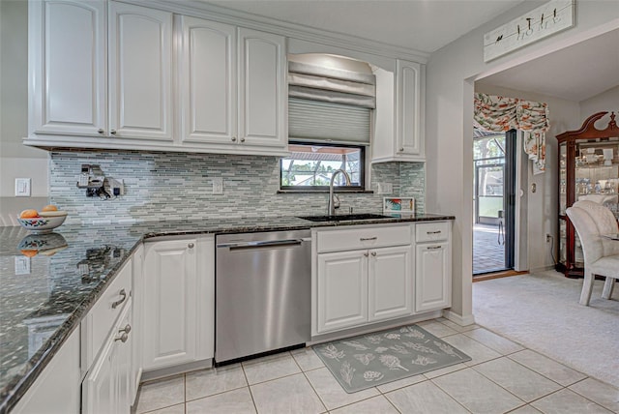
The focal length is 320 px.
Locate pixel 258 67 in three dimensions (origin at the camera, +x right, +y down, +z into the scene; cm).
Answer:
(-38, -104, 236)

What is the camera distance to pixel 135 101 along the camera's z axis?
2053 millimetres

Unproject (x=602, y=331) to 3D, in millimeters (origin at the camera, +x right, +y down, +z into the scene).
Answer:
(2349, 998, 2531)

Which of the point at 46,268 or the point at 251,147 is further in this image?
the point at 251,147

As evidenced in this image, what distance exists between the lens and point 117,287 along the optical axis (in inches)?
46.4

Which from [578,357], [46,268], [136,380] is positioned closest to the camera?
[46,268]

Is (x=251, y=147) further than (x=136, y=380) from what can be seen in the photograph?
Yes

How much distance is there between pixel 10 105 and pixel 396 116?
2.86m

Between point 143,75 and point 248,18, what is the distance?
854 mm

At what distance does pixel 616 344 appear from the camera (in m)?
2.31

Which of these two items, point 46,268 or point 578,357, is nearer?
point 46,268

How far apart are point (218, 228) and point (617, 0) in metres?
2.55

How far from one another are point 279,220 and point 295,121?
953 millimetres

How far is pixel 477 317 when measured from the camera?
9.29ft

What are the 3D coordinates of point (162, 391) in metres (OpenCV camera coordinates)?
(-0.84, 1.06, 1.81)

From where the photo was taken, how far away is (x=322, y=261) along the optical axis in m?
2.25

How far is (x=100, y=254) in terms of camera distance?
1.25m

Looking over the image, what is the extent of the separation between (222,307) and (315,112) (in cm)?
187

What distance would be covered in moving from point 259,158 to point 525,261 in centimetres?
392

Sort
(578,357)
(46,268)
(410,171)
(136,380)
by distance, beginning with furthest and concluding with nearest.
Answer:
(410,171)
(578,357)
(136,380)
(46,268)

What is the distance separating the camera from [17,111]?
2057mm

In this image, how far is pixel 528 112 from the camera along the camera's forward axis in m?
4.02

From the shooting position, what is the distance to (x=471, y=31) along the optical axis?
101 inches
